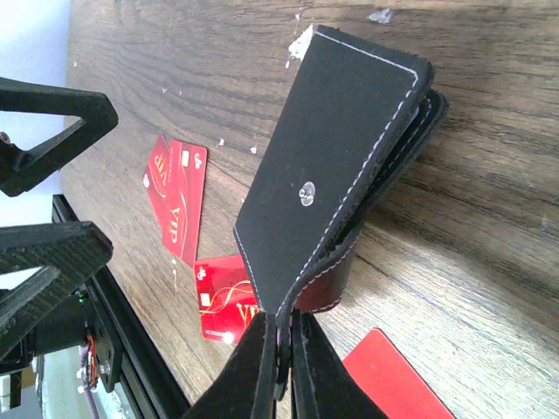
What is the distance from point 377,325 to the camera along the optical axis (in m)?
0.137

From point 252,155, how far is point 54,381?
0.731 metres

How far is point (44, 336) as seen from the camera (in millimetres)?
377

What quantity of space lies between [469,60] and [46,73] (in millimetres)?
647

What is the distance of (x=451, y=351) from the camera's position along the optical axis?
0.116m

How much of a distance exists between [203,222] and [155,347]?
0.502ft

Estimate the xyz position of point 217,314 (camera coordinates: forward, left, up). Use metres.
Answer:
(0.223, 0.039, -0.069)

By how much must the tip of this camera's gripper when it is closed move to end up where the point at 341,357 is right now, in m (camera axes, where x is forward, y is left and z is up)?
(0.056, -0.027, -0.032)

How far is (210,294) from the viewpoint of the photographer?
0.751ft

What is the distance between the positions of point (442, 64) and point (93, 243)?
128 millimetres

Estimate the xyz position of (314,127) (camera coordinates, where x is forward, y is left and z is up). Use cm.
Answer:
(12.2, -1.3, 3.0)

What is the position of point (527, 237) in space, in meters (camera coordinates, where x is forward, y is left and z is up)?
(0.100, -0.074, -0.008)

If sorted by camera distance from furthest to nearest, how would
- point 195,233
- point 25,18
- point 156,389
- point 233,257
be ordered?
point 25,18 → point 156,389 → point 195,233 → point 233,257

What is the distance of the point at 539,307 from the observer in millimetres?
98

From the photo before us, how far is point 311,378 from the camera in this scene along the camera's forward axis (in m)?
0.060

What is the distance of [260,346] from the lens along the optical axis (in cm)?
7.1

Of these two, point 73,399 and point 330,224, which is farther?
point 73,399

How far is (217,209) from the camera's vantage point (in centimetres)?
22.1

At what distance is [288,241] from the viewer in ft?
0.411

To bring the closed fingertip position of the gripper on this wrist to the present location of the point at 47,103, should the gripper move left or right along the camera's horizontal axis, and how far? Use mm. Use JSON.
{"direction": "left", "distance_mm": 100}

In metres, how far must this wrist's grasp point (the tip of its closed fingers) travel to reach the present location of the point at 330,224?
0.034

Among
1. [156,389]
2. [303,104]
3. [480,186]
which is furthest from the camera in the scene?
[156,389]

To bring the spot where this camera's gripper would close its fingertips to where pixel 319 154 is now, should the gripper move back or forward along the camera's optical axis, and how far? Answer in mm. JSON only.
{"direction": "forward", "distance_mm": 21}

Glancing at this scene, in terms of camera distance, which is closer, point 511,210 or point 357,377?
point 511,210

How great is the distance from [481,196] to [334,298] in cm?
6.0

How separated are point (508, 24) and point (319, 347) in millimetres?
108
